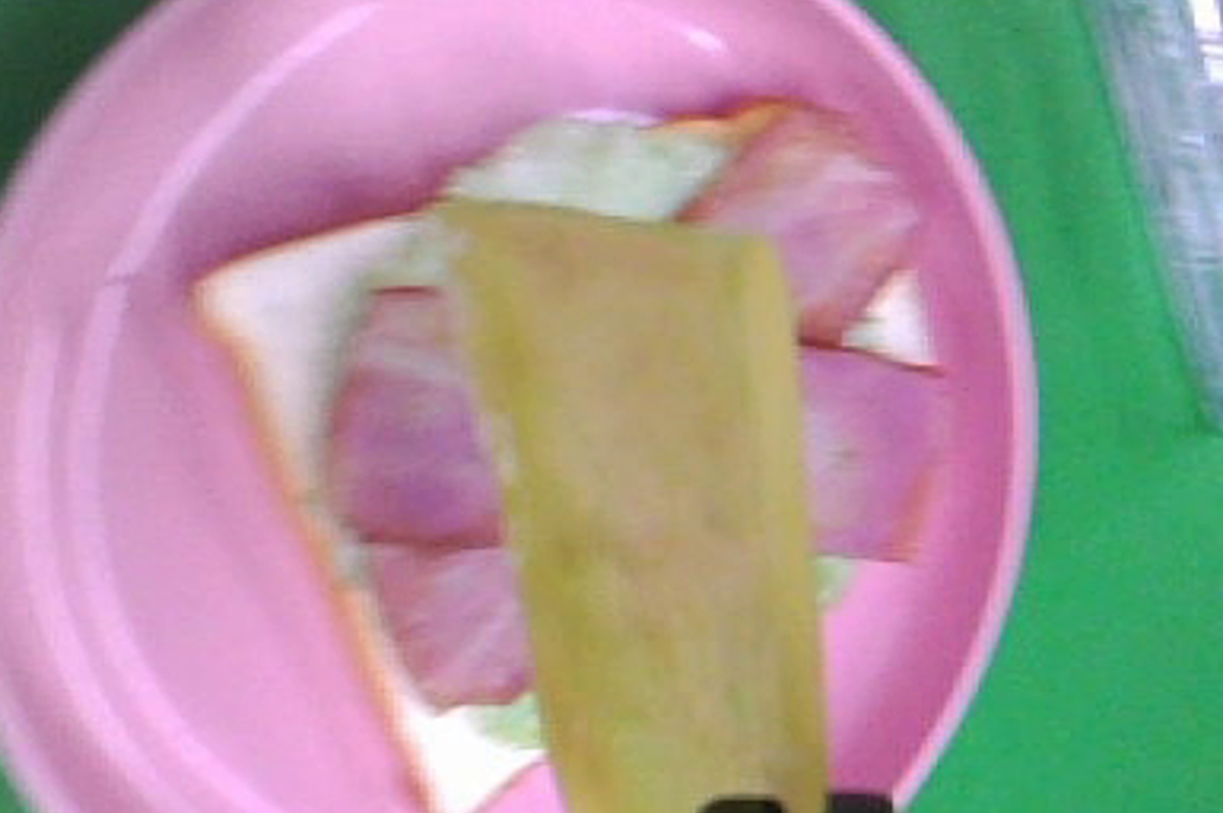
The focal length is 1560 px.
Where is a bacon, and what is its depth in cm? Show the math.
Position in the image: (802, 185)
Opposite edges: (743, 149), (878, 283)
Span in pixels = sqrt((878 - 743)^2 + (283 - 149)^2) = 190 px
Actual span: about 3.9 cm
Depth = focal length * actual span / span in pixels = 1560 * 3.9 / 190 = 32.0 cm
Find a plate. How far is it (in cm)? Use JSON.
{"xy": [150, 646], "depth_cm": 27.6}
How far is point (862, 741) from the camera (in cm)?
34.3
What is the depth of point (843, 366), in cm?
31.3
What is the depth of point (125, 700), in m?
0.270
